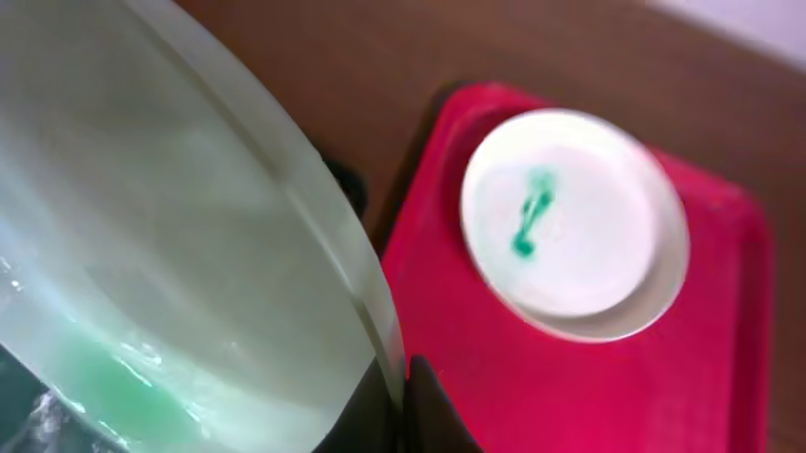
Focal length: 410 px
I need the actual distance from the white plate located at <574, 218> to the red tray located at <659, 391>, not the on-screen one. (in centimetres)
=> About 14.3 cm
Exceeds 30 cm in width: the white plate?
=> No
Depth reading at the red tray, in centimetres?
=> About 30.1 cm
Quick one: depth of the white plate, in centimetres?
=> About 33.6 cm
